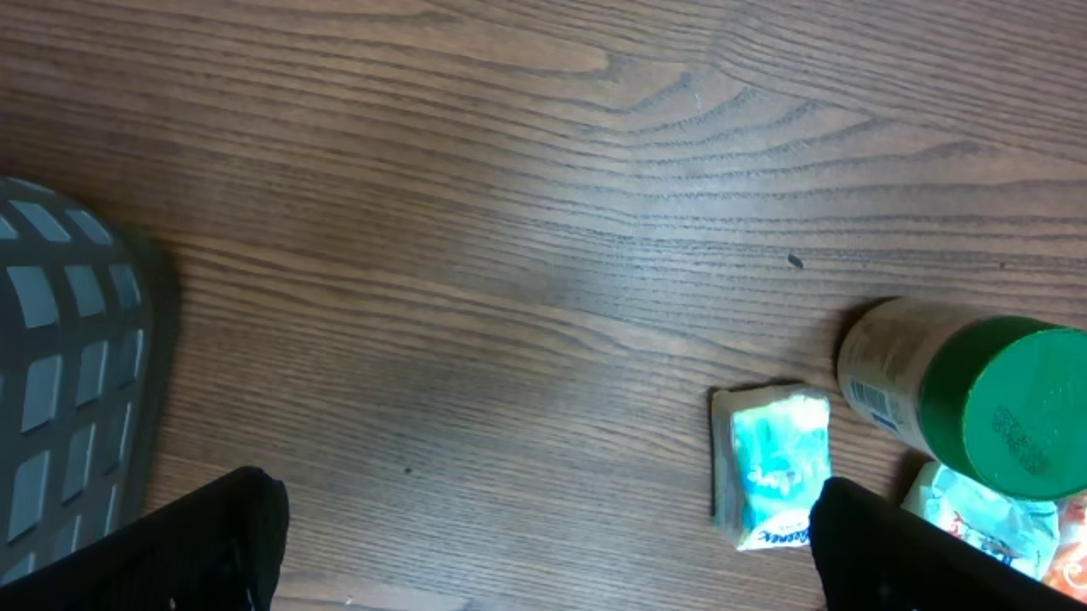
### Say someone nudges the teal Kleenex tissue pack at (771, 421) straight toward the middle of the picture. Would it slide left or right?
Left.

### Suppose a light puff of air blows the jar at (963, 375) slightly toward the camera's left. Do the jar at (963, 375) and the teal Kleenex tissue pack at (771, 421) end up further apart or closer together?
Closer together.

